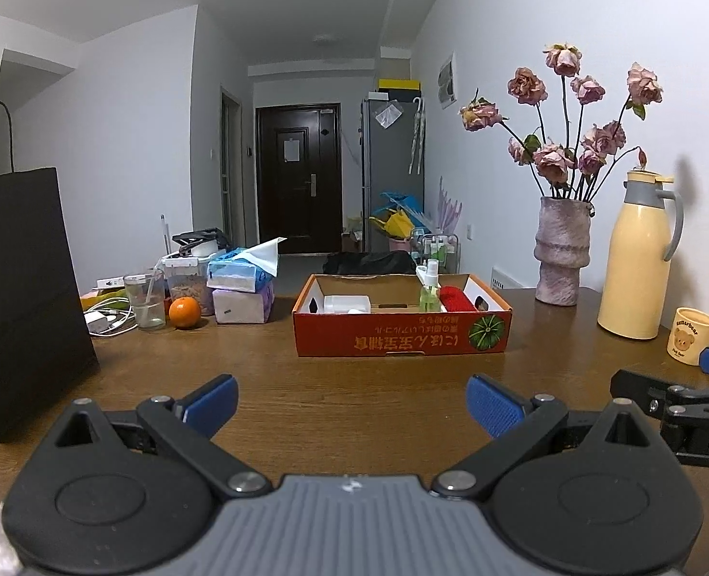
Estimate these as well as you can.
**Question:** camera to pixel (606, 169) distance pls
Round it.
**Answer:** approximately 3 feet

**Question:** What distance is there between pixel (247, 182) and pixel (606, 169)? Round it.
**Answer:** approximately 14 feet

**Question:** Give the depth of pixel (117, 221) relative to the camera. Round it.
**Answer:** approximately 8 feet

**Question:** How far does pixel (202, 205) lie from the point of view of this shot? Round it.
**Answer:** approximately 10 feet

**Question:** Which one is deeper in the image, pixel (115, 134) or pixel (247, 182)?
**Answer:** pixel (247, 182)

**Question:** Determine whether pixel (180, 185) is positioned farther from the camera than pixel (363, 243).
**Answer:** no

